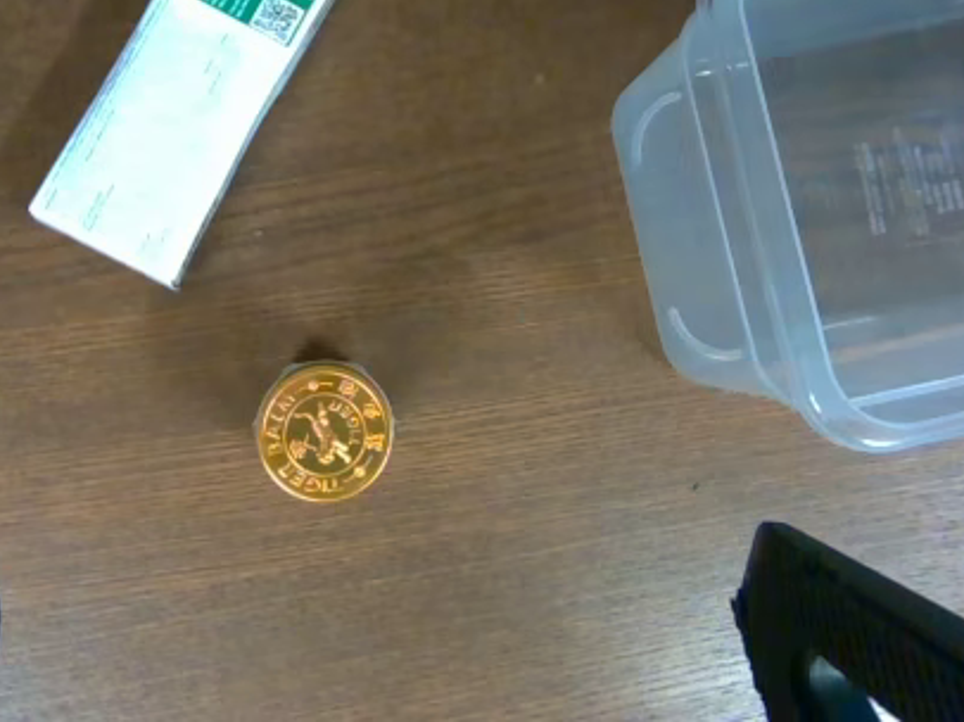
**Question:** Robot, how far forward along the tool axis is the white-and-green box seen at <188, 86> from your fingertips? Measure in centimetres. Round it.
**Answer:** 18 centimetres ahead.

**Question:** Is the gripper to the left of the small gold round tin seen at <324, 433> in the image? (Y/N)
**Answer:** N.

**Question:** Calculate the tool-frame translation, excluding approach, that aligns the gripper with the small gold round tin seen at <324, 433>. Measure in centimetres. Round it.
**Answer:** Move 1 centimetre to the left and 6 centimetres down.

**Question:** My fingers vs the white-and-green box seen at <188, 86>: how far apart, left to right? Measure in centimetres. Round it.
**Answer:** It's 6 centimetres to the left.

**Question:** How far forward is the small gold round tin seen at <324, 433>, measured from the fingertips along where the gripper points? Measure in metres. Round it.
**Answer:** I'd say 0.11 metres.

